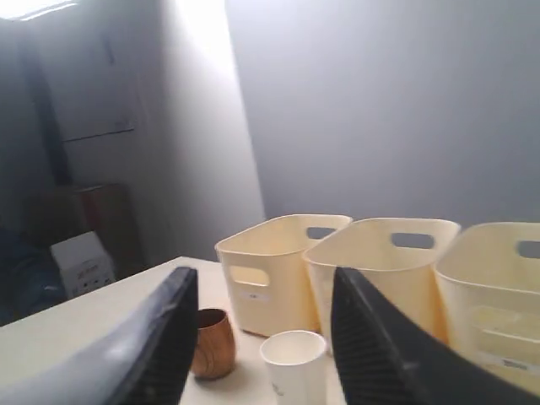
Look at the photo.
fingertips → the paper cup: 34.7 cm.
